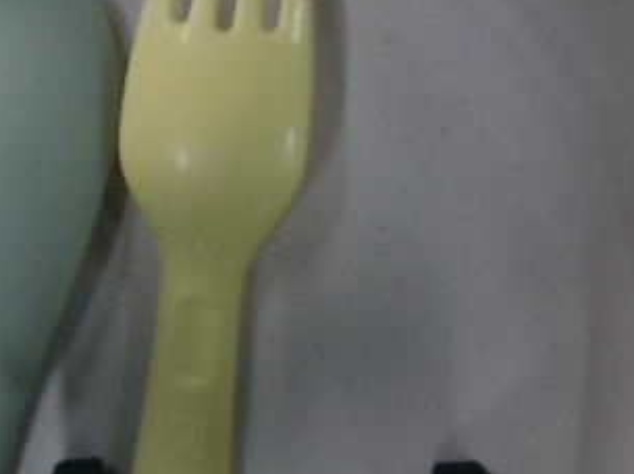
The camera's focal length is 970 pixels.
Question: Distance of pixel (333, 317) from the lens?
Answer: 5.9 inches

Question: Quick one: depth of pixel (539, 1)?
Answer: 5.3 inches

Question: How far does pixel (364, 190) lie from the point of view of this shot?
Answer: 5.7 inches

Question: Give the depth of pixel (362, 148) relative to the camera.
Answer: 5.7 inches

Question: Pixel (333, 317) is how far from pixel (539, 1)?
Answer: 2.1 inches

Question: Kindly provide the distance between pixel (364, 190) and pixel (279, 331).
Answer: 1.0 inches

